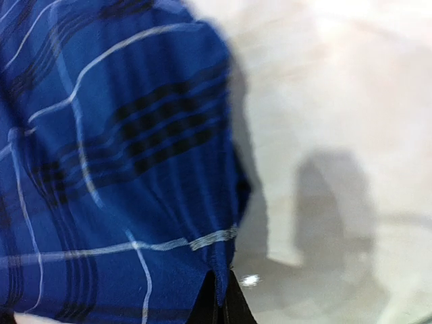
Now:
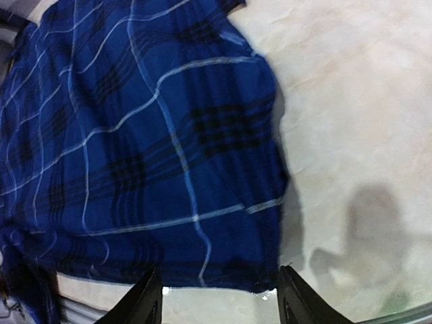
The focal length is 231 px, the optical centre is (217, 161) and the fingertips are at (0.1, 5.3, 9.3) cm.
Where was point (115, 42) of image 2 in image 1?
[38, 33]
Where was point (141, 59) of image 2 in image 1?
[60, 51]
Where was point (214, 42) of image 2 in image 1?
[145, 13]
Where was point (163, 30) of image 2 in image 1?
[89, 11]
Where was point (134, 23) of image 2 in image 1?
[60, 7]
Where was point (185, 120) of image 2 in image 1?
[108, 126]
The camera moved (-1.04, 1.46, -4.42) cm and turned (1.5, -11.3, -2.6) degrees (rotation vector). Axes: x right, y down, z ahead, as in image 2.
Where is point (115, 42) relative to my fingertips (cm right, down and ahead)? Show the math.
In image 1: (38, 33)
Lens distortion: too large to triangulate
Depth ≈ 20.4 cm
Right of the camera ≈ -10.6 cm
Down from the camera ≈ -12.4 cm
Offset = (right, down, depth) - fingertips = (-10.6, -12.4, 20.4) - (0.1, 5.3, 9.3) = (-10.7, -17.7, 11.1) cm
Between the fingers? no
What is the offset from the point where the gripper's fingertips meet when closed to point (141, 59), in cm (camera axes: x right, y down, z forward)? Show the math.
In image 1: (60, 51)
Lens distortion: too large to triangulate
Depth ≈ 18.4 cm
Right of the camera ≈ -6.7 cm
Down from the camera ≈ -9.1 cm
Offset = (right, down, depth) - fingertips = (-6.7, -9.1, 18.4) - (0.1, 5.3, 9.3) = (-6.8, -14.4, 9.1) cm
Between the fingers? no
